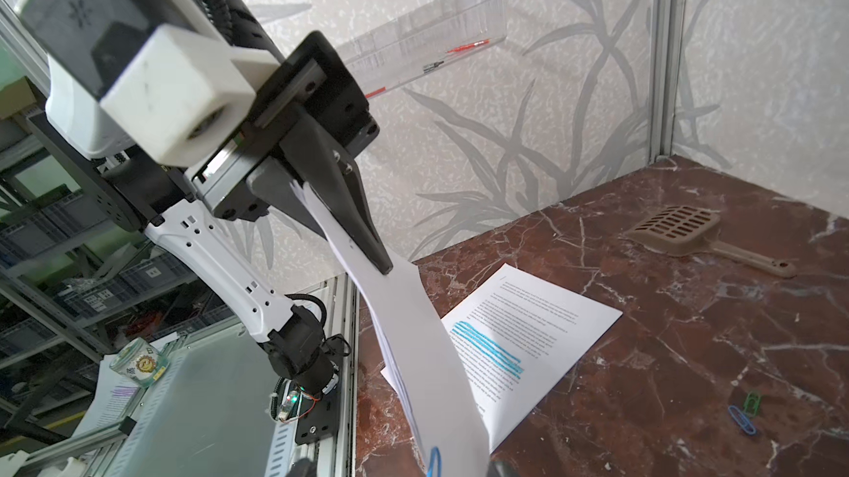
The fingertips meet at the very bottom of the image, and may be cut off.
fingertip distance (the blue paperclip at (x=736, y=413)): 41 cm.
